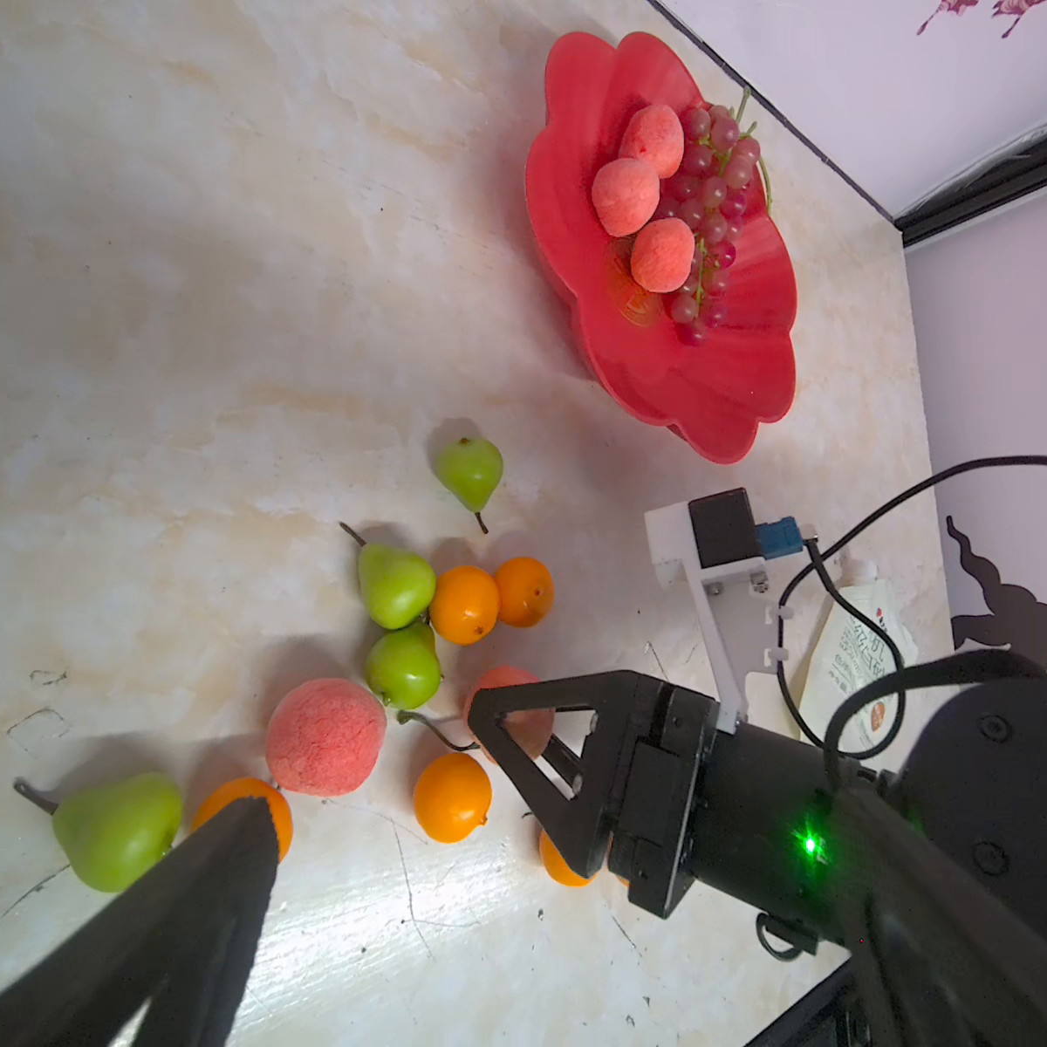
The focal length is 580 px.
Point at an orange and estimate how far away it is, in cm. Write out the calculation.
Location: (453, 790)
Opposite edges: (428, 766), (475, 828)
Apparent size = sqrt((475 - 428)^2 + (828 - 766)^2) = 78 px
Real size ≈ 3.1 cm
Distance from the camera = focal length * real size / apparent size = 580 * 3.1 / 78 = 23.1 cm
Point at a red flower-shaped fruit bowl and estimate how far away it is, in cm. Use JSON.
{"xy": [721, 386], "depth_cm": 41.5}
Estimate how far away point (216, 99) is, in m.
0.247
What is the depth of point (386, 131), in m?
0.296
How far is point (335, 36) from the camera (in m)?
0.286
